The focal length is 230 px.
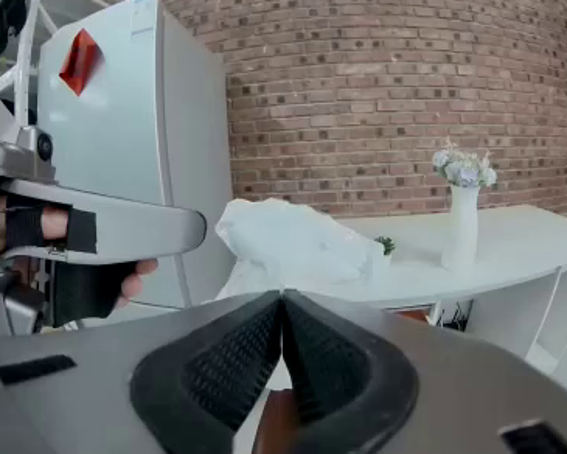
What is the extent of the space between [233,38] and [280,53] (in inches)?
10.20

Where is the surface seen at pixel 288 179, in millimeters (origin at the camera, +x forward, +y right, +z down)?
(1104, 23, -225)

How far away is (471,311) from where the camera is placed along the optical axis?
3.748 feet

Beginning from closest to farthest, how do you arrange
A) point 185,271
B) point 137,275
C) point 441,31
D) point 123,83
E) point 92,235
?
1. point 92,235
2. point 137,275
3. point 123,83
4. point 185,271
5. point 441,31

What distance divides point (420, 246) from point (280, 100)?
856 mm

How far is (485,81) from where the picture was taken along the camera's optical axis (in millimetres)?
818

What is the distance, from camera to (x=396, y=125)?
960 millimetres

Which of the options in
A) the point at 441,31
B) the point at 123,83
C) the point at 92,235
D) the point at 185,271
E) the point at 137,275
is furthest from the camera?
the point at 441,31

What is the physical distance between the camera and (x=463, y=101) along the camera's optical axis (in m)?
0.874

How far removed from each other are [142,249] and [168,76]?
620 millimetres

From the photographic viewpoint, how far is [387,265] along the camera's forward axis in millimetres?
665

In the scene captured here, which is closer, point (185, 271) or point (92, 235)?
point (92, 235)

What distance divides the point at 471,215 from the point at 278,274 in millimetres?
647

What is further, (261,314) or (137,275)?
(137,275)

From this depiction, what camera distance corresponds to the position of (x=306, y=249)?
0.423ft

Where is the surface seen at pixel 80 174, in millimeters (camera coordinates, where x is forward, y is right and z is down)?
(540, -589, -122)

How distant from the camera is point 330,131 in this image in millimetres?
1006

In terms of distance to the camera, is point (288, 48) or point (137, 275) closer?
point (137, 275)

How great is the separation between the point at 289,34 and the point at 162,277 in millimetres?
1130

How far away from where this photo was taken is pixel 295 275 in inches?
5.09

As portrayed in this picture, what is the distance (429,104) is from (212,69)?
1009 millimetres

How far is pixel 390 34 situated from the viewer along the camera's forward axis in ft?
2.659

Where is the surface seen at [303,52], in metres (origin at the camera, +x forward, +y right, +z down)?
(0.889, 0.097, -0.801)
